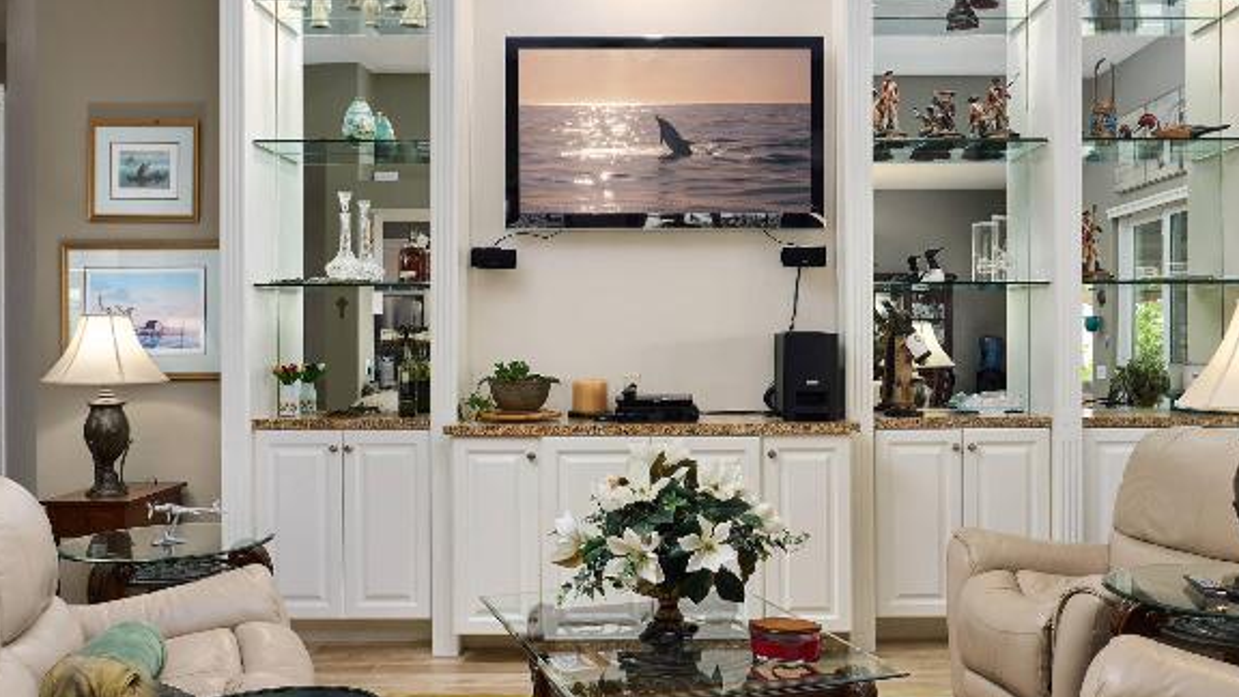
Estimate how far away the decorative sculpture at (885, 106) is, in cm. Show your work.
Endpoints: (886, 72), (885, 139)
Physical size ≈ 27.6 cm
Apparent size = √((886 - 885)² + (139 - 72)²) = 67 px
Focal length ≈ 1140 px
Depth = focal length × physical size / apparent size = 1140 × 27.6 / 67 = 469.6 cm
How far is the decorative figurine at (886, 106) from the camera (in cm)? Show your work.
Endpoints: (886, 73), (887, 140)
Physical size ≈ 27.8 cm
Apparent size = √((887 - 886)² + (140 - 73)²) = 67 px
Depth = focal length × physical size / apparent size = 1140 × 27.8 / 67 = 473.0 cm
